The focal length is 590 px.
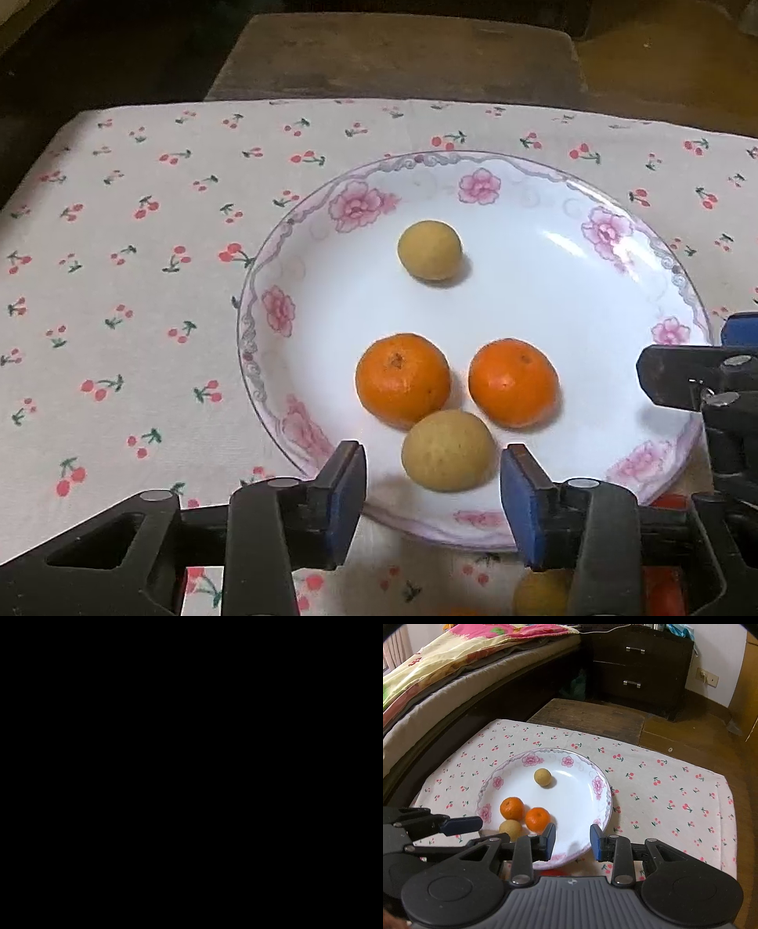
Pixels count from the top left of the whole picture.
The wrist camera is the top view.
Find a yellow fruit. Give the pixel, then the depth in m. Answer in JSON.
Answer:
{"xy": [541, 594], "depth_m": 0.164}

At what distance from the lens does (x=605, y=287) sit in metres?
0.253

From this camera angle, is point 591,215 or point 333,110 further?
point 333,110

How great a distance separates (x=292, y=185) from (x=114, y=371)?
0.138m

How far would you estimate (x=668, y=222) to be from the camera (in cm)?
29.6

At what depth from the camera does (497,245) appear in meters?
0.272

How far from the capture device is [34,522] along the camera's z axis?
7.54 inches

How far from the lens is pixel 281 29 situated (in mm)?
447

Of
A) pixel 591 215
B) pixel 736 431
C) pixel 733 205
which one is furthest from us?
pixel 733 205

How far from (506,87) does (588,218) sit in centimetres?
17.5

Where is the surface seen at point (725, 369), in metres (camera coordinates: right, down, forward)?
(0.082, 0.014, 0.122)

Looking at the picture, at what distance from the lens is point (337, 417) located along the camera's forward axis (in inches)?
8.44

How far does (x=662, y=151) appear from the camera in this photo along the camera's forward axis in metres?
0.325

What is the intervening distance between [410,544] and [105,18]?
458 millimetres

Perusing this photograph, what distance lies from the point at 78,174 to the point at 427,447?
10.68 inches

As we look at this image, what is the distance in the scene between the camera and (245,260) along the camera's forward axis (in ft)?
0.914

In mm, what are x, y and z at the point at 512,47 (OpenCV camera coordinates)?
(103, -210, 429)

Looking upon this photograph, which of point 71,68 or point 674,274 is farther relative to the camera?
point 71,68
